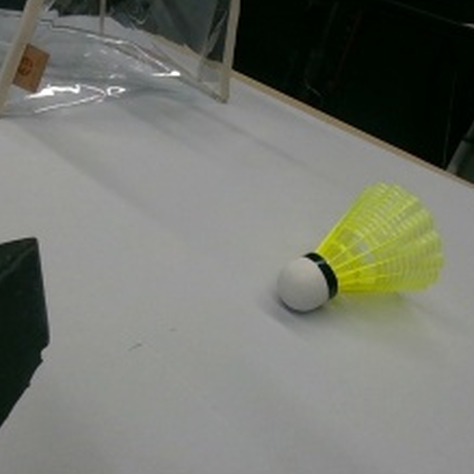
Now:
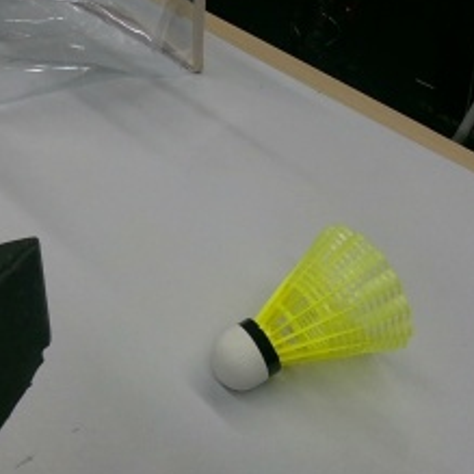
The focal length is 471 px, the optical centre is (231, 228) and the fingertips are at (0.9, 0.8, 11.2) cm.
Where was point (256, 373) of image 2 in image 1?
[320, 291]
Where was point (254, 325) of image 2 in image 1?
[315, 255]
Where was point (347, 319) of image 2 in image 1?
[391, 248]
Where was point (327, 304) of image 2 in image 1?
[374, 236]
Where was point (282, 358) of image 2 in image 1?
[339, 282]
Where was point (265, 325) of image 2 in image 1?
[324, 255]
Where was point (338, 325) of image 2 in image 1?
[384, 253]
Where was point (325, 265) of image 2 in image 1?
[370, 209]
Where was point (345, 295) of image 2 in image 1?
[388, 229]
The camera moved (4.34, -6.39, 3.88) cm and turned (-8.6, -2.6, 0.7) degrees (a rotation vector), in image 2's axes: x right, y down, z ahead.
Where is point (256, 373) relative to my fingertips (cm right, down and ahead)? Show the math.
Match in image 1: (320, 291)
Lens distortion: small
Without the rotation = (320, 291) rotated by (8.6, 2.6, -0.7) degrees = (342, 219)
Shift in y = 219 - 373 = -154 px
Pixels from centre = 219 - 228 = -9 px
Depth = (focal length * move down - pixels from centre * move ahead) / shift = (471 * (-6.39) - (-9) * 3.88) / (-154) = (-3009.69 - (-34.92)) / (-154) = -2974.77 / (-154) = 19.3 cm
Right of the camera = (x - centre x) * depth / focal length = (256 - 231) * 19.3 / 471 = 1.0 cm
Down from the camera = (y - centre y) * depth / focal length = (373 - 228) * 19.3 / 471 = 5.9 cm
From the fingertips = (right, down, depth) - fingertips = (1.0, 5.9, 19.3) - (0.9, 0.8, 11.2) = (0.1, 5.1, 8.1) cm
Between the fingers? no
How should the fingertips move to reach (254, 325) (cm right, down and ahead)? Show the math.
Match in image 1: (315, 255)
Lens distortion: small
Without the rotation = (315, 255) rotated by (8.6, 2.6, -0.7) degrees = (337, 183)
Shift in y = 183 - 325 = -142 px
Pixels from centre = 183 - 228 = -45 px
Depth = (focal length * move down - pixels from centre * move ahead) / shift = (471 * (-6.39) - (-45) * 3.88) / (-142) = (-3009.69 - (-174.6)) / (-142) = -2835.09 / (-142) = 20.0 cm
Right of the camera = (x - centre x) * depth / focal length = (254 - 231) * 20.0 / 471 = 1.0 cm
Down from the camera = (y - centre y) * depth / focal length = (325 - 228) * 20.0 / 471 = 4.1 cm
From the fingertips = (right, down, depth) - fingertips = (1.0, 4.1, 20.0) - (0.9, 0.8, 11.2) = (0.1, 3.3, 8.8) cm
Between the fingers? no
